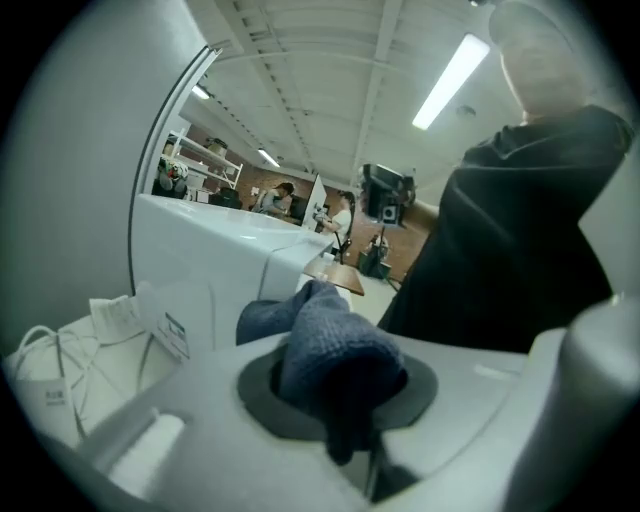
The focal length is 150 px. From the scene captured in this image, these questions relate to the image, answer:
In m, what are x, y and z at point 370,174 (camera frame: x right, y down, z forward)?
(0.080, -0.142, 0.244)

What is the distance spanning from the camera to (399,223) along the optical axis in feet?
1.110

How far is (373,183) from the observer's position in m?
0.276

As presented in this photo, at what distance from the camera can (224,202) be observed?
6.621ft

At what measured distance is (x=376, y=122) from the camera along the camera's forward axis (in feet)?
5.905

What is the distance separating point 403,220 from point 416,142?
2.594 meters

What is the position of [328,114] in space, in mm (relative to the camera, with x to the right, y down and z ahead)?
(54, -2314, 1958)

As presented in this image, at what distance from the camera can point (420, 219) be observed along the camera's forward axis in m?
0.346

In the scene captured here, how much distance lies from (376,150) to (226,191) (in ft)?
9.277

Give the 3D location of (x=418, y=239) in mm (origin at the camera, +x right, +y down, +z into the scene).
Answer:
(3219, -517, 4718)

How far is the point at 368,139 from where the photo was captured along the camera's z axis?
2.309 metres

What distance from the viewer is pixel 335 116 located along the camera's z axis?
196.8cm

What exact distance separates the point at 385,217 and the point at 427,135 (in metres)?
2.467

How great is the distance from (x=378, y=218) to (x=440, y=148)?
2.649 m

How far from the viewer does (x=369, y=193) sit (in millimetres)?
301

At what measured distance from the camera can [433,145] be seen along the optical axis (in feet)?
5.667
